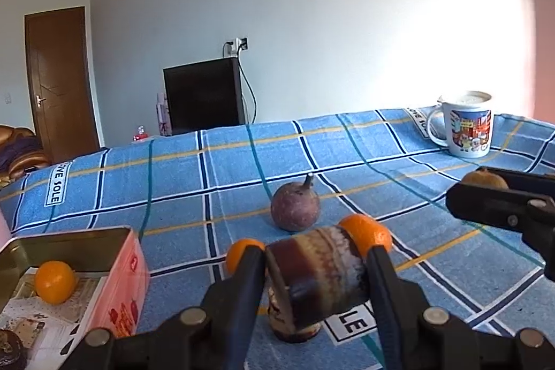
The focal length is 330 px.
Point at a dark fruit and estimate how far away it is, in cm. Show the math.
Pixel: (295, 205)
Edge pixels: (271, 211), (319, 199)
Size in the image = √((319 − 271)² + (211 − 199)²) = 49 px
Physical size ≈ 4.7 cm
Depth = focal length × physical size ÷ size in the image = 330 × 4.7 ÷ 49 = 31.7 cm
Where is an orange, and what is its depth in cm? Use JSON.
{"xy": [54, 277], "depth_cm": 19.0}
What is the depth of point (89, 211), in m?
0.356
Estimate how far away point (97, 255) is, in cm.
23.8
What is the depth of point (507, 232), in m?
0.268
